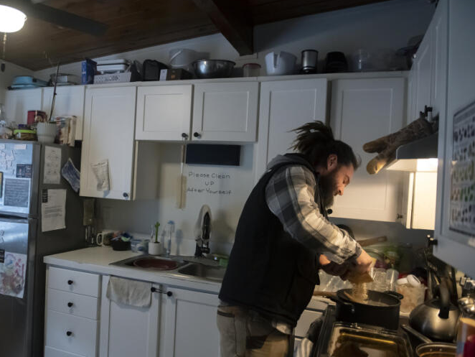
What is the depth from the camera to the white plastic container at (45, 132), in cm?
276.2
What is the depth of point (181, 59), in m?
2.801
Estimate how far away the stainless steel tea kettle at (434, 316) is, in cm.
137.3
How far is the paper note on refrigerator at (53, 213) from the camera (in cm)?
270.7
